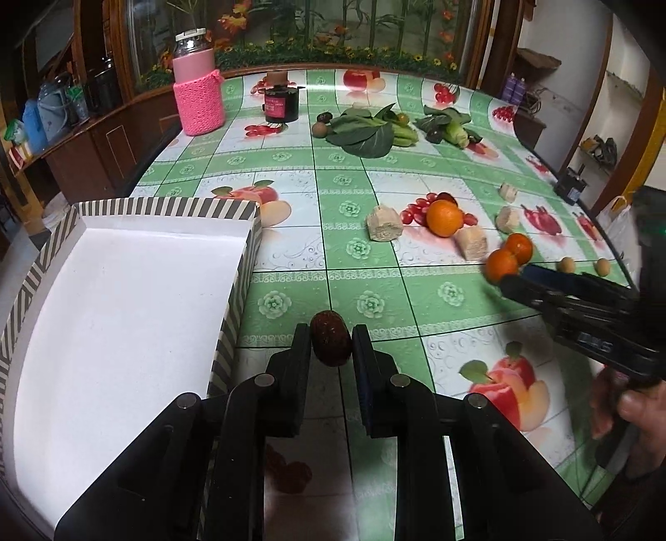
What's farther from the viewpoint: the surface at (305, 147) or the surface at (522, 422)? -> The surface at (305, 147).
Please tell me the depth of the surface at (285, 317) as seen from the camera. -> 16.9cm.
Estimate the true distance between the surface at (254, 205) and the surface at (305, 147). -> 17.0cm.
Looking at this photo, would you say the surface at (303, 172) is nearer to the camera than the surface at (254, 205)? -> No.
